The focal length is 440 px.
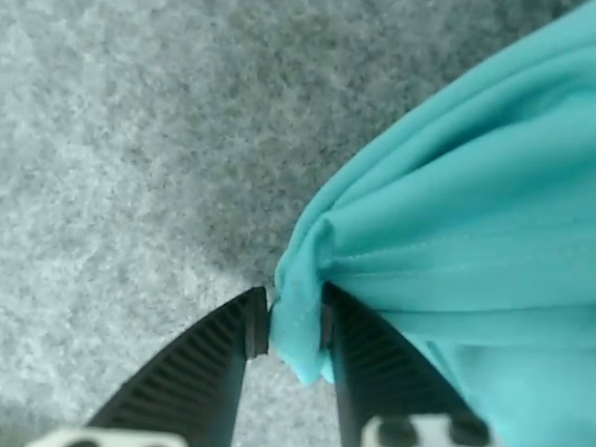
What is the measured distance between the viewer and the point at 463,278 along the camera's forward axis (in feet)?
0.381

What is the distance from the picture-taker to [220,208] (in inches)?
4.69

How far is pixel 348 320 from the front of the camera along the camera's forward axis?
0.356ft

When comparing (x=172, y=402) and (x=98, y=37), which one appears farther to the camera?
(x=98, y=37)

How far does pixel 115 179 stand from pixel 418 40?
0.085 metres

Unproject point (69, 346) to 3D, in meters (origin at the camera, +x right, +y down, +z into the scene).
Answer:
(-0.073, 0.039, 0.138)

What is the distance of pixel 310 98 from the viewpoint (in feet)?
0.353

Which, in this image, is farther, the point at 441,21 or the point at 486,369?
the point at 486,369

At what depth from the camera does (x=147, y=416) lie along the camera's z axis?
0.271ft

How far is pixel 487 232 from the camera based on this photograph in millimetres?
112

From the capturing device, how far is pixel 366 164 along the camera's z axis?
0.108 m

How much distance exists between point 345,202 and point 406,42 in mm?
40

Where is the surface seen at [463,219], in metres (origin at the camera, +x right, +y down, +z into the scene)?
(0.042, -0.001, 0.111)

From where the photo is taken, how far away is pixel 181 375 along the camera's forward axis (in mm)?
93

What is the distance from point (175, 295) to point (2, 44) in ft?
0.263

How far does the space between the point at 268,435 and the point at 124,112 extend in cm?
10.7

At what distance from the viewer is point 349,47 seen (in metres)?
0.103

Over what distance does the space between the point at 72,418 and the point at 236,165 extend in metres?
0.105

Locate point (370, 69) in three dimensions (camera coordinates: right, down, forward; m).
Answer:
(0.017, -0.037, 0.104)

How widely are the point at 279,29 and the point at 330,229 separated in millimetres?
50
